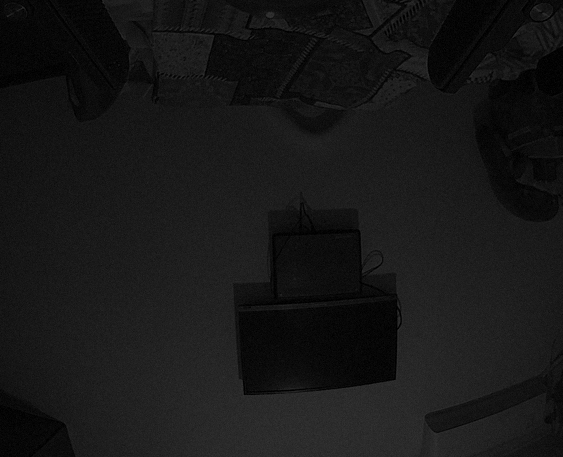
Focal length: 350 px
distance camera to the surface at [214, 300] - 1.6 meters.
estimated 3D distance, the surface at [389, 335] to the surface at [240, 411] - 0.8 meters.
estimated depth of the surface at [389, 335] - 1.6 meters.
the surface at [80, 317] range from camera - 1.5 meters.
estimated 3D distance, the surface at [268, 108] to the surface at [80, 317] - 1.4 meters.
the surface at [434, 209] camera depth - 1.6 meters.
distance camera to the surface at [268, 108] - 1.6 meters.
